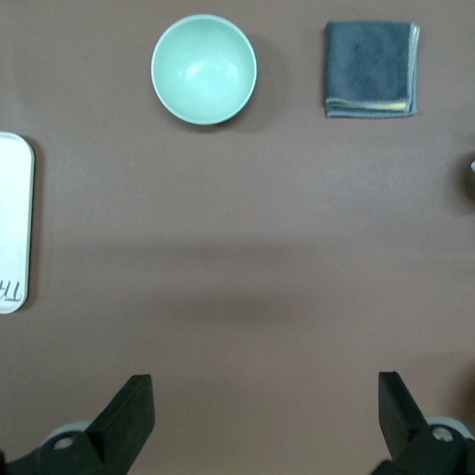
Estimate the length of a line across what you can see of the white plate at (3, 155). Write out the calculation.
Real size ≈ 26.7 cm
Edges: (3, 133), (3, 313)
Apparent size = 313 − 133 = 180 px
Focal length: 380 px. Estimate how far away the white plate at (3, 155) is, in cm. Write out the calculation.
Depth = focal length × real size ÷ apparent size = 380 × 26.7 ÷ 180 = 56.4 cm
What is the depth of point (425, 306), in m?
0.55
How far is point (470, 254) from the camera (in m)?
0.54
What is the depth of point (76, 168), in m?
0.55
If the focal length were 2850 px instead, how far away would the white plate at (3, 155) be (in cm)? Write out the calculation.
Depth = focal length × real size ÷ apparent size = 2850 × 26.7 ÷ 180 = 422.8 cm
